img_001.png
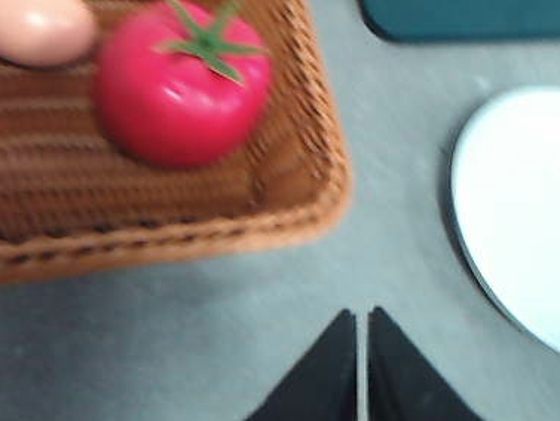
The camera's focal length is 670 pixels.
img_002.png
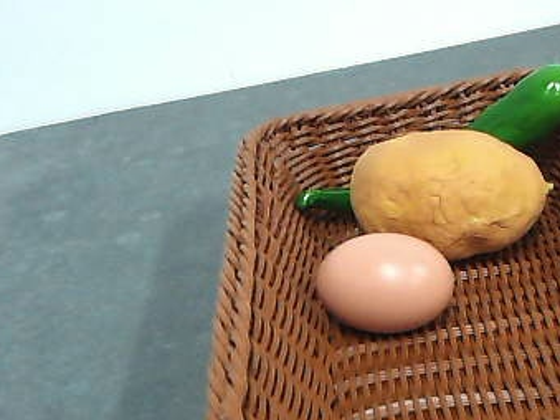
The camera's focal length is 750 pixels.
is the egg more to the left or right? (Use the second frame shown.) Right
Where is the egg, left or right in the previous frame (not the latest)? Left
